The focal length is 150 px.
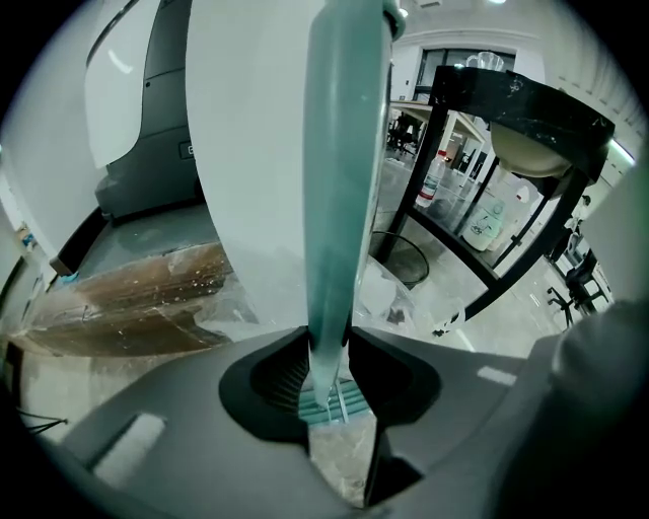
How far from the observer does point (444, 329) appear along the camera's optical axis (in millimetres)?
372

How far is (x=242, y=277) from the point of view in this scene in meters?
0.227

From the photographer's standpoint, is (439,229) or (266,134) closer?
(266,134)

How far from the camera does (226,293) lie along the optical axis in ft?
0.848

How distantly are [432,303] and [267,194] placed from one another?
1.595 feet

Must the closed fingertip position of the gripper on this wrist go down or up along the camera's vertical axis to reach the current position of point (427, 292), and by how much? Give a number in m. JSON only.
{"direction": "down", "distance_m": 0.054}

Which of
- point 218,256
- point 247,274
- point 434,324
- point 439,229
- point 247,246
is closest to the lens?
point 247,246

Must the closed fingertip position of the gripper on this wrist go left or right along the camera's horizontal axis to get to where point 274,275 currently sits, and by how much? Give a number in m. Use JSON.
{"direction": "left", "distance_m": 0.098}

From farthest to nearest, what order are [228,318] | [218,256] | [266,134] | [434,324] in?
[434,324] → [218,256] → [228,318] → [266,134]

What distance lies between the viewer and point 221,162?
0.115 meters

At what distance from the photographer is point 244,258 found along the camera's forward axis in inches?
8.11

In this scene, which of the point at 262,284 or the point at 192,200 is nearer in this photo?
the point at 262,284

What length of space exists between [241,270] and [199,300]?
0.436 feet

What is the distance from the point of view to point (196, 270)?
27.4 centimetres

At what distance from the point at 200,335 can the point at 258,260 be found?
31.1 cm

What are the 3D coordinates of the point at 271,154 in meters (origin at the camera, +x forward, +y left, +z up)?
(0.131, 0.057, 0.100)

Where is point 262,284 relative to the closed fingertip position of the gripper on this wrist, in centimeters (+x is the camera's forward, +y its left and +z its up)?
(14.1, 12.3, 0.3)

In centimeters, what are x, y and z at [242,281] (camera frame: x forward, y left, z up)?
(23.2, 14.1, -4.3)

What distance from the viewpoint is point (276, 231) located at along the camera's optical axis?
0.198 meters

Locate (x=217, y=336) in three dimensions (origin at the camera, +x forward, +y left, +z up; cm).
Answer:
(33.1, 29.8, -21.8)

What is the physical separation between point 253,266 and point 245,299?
0.096 metres

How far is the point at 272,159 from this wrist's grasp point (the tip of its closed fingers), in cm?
16.5

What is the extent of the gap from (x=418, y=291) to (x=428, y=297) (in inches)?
1.37

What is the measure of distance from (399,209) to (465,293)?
66.9 centimetres

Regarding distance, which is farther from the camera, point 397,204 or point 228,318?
point 397,204

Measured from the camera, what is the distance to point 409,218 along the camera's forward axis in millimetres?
632

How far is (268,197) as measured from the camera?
16.1 centimetres
